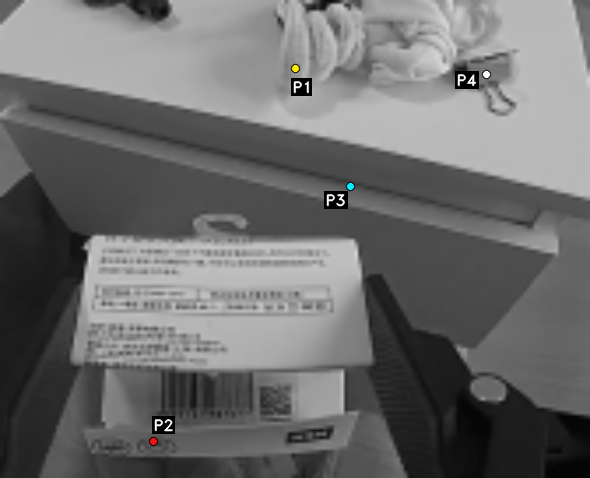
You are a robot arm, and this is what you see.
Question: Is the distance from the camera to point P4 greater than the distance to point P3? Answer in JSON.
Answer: {"value": false}

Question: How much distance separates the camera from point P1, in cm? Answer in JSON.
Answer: {"value_cm": 20.4}

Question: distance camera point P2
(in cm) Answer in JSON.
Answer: {"value_cm": 11.7}

